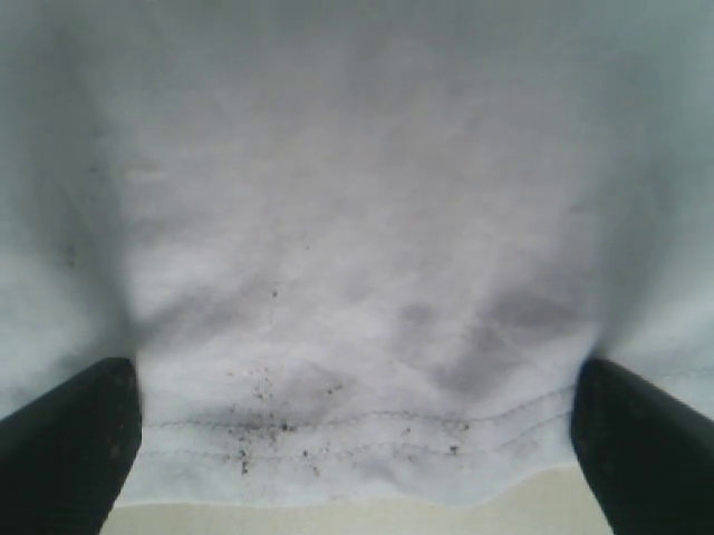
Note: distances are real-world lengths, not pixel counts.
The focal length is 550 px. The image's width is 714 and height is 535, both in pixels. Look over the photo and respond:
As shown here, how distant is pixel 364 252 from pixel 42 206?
0.197ft

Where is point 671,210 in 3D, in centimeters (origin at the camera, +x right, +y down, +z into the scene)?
(5.9, -0.7, 10.3)

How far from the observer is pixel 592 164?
0.335ft

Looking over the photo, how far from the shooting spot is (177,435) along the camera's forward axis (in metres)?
0.121

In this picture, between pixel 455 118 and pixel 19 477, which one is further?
pixel 455 118

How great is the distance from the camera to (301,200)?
0.104 metres

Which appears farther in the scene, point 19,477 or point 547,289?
point 547,289

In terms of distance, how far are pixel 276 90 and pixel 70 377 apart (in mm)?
66

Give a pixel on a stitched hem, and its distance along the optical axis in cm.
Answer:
(369,464), 12.0 cm

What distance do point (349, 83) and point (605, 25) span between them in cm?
4.5

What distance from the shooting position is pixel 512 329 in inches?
4.36

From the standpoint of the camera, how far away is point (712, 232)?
0.339 feet

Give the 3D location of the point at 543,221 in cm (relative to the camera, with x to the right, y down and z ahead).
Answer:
(3.5, -0.5, 10.4)

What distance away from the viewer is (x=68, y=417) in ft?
0.303

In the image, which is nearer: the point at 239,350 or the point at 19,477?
the point at 19,477

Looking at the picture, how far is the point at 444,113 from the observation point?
0.332 feet

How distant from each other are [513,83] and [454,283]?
39 millimetres

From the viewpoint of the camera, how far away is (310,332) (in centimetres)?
11.2
